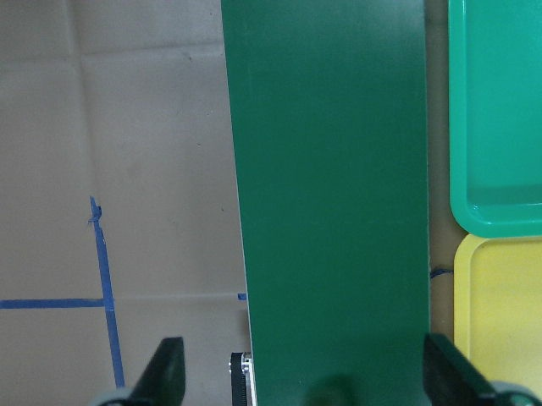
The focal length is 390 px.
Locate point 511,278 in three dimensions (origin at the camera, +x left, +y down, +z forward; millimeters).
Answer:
(-228, 76, 379)

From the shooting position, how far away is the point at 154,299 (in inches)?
16.15

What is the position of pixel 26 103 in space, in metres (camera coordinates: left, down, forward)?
(0.247, -0.096, 0.386)

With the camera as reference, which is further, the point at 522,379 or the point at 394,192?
the point at 522,379

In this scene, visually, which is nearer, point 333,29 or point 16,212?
point 333,29

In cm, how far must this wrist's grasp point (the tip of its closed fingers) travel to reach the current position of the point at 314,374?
19.4

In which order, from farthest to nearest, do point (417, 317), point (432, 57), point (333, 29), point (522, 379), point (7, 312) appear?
point (7, 312)
point (522, 379)
point (432, 57)
point (417, 317)
point (333, 29)

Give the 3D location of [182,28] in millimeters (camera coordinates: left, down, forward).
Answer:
(87, -161, 365)

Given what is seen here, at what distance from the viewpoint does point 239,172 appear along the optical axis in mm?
308

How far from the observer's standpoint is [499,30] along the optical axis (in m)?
0.344

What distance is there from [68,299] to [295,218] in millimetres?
276

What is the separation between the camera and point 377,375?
328mm

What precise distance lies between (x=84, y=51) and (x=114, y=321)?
0.909 ft

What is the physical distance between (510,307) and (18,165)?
0.513 metres

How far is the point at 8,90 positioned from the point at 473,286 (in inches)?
19.60

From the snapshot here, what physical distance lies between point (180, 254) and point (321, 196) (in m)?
0.172

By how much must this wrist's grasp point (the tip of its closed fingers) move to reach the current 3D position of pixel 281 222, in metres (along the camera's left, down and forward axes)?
(0.006, -0.042, 0.153)

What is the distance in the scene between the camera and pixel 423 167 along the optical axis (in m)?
0.299

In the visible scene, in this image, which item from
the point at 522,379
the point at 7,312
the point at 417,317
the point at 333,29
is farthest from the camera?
the point at 7,312

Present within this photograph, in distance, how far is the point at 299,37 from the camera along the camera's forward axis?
11.42 inches

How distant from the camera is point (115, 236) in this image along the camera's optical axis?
0.402 metres

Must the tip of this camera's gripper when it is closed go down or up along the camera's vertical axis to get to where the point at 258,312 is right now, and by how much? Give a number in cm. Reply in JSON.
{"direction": "down", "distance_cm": 3.3}

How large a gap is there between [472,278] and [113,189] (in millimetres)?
367

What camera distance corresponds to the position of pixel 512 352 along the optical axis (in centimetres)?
39.1

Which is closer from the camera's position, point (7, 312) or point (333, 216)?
point (333, 216)

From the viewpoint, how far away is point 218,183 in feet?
1.266

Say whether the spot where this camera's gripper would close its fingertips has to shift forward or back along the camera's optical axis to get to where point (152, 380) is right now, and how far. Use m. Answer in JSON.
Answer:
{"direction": "back", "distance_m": 0.045}
